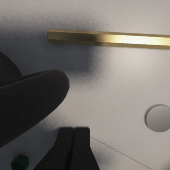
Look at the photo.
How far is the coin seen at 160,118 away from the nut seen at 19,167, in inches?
3.9 in
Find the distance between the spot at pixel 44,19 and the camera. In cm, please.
9.0 cm
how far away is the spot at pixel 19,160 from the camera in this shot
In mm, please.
104 mm
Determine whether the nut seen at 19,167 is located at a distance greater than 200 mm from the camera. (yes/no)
no
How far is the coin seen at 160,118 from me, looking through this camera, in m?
0.096 m
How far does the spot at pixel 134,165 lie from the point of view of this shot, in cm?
10.6 cm
